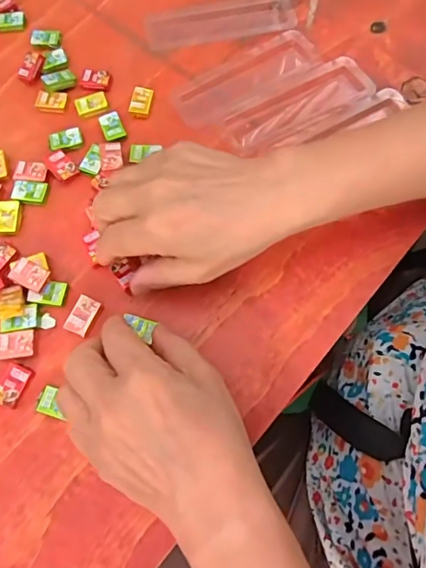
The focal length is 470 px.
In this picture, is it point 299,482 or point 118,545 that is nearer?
point 118,545

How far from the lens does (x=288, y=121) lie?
37.9 cm

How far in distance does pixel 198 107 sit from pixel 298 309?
0.188 meters

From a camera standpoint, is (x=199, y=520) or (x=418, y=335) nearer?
(x=199, y=520)

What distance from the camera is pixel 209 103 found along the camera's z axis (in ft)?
1.256

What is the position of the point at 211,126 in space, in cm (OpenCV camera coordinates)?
(-0.1, -13.1, 37.4)

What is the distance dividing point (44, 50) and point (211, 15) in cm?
15.7

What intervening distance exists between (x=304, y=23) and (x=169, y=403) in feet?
1.173

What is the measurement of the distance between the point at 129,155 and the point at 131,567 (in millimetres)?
273

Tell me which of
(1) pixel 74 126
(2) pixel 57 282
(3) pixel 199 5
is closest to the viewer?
(2) pixel 57 282

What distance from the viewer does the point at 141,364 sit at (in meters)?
0.256

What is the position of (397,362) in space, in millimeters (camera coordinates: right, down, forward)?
(136, 56, 356)

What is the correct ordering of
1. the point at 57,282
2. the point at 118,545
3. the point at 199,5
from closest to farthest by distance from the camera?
the point at 118,545 → the point at 57,282 → the point at 199,5

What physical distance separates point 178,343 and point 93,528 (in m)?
0.116

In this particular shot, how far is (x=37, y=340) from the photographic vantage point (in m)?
0.327

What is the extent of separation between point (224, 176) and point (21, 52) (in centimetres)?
26.2

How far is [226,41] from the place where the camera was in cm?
40.0

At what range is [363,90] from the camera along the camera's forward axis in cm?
38.0

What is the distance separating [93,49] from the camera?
0.398 m

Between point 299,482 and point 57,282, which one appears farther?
point 299,482

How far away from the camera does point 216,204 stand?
0.266m

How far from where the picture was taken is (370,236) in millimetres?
353

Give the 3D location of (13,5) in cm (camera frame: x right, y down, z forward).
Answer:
(-18.8, -26.2, 40.9)
